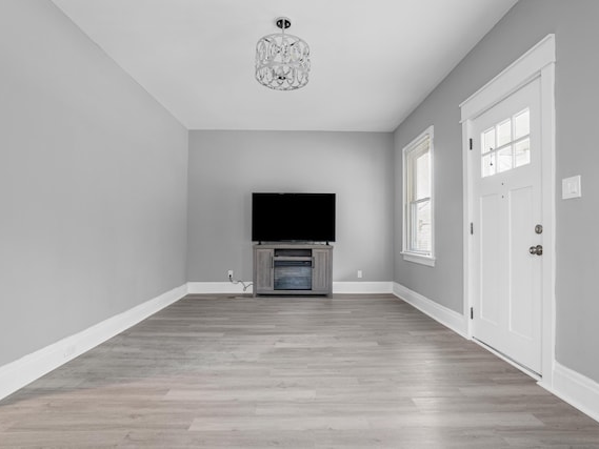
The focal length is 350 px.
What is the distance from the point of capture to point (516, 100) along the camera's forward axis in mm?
2428

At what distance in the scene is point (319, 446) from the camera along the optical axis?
154 cm

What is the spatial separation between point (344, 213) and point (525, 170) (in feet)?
10.7

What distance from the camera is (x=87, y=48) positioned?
2.86 meters

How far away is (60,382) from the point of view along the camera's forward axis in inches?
87.2

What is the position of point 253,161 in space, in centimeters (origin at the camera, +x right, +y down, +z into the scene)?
(-71, -98, 546)

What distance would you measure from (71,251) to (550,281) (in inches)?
126

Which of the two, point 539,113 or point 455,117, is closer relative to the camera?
point 539,113

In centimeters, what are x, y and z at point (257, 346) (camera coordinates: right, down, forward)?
(-34, 101, 290)

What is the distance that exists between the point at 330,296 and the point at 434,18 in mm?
3644

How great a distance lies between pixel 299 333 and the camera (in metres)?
3.26

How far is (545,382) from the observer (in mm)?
2078

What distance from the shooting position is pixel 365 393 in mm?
2037

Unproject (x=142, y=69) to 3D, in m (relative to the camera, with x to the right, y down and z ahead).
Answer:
(-1.53, -1.51, 3.46)

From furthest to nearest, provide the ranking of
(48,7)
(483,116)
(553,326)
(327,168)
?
(327,168), (483,116), (48,7), (553,326)

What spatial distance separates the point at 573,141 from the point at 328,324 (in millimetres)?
2554

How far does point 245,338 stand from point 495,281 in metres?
2.12

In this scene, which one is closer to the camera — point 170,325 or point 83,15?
point 83,15

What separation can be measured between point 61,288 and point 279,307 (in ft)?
8.05

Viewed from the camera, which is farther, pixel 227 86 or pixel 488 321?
pixel 227 86

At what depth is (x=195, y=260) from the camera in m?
5.40

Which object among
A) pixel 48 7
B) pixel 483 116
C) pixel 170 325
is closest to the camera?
pixel 48 7

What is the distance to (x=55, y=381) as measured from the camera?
223 cm
